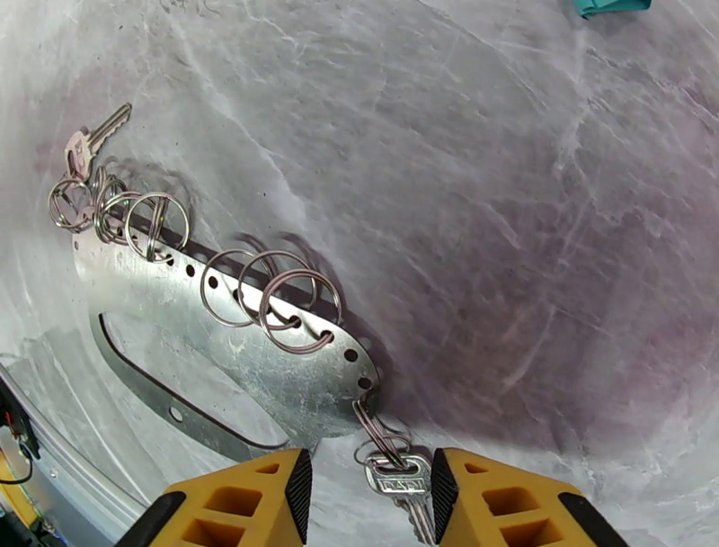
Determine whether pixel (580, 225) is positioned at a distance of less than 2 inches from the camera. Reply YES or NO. NO
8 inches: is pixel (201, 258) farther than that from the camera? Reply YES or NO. NO
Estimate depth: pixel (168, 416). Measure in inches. ~5.6 inches
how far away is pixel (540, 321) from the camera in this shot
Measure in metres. ~0.093 metres
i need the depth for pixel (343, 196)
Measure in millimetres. ~99 millimetres
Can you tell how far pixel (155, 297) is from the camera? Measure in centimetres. ~12.6 centimetres
